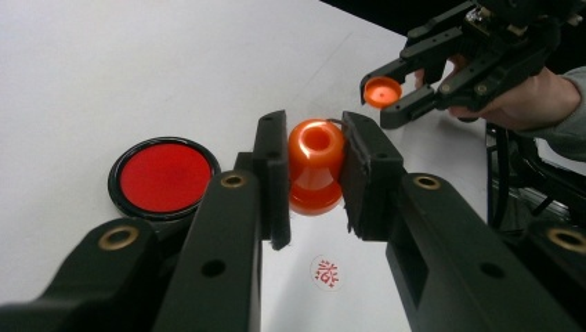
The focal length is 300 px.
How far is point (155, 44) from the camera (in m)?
0.30
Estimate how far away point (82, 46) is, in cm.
27.4
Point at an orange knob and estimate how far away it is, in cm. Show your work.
Location: (315, 137)
Opposite edges: (316, 119), (316, 213)
Span in pixels = 213 - 119 = 94 px
True span ~ 3.2 cm
Depth = focal length * true span / span in pixels = 300 * 3.2 / 94 = 10.2 cm
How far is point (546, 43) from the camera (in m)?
0.20
